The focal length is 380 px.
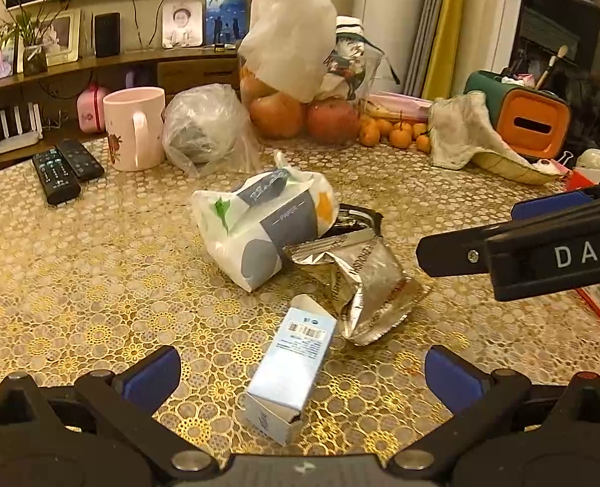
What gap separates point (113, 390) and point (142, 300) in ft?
0.677

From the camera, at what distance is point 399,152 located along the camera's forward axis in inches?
23.02

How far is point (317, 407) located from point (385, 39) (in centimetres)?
174.9

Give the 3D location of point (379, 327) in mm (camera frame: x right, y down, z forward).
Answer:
(53, 56, 245)

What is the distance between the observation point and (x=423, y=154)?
1.932 feet

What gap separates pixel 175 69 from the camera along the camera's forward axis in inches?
55.64

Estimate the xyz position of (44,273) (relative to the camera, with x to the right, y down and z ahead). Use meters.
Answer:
(-0.230, 0.025, 0.284)

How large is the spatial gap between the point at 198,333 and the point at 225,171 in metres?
0.258

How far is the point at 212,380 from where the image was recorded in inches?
8.78

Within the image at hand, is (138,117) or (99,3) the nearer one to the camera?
(138,117)

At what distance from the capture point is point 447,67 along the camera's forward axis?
1.528m

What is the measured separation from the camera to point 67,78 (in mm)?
1423

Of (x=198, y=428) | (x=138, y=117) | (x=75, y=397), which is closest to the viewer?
(x=75, y=397)

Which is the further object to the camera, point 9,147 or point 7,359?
point 9,147

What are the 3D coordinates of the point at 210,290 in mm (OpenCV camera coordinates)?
(-70, 37, 291)

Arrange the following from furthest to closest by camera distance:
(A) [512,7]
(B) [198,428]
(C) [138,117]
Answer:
(A) [512,7], (C) [138,117], (B) [198,428]

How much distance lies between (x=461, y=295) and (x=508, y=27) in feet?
5.432

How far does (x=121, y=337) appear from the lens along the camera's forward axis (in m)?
0.241

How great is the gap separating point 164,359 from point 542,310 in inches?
12.92

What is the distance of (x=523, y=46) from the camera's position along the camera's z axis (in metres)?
1.521

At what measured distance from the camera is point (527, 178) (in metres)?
0.542

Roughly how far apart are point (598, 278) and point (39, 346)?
0.316 metres
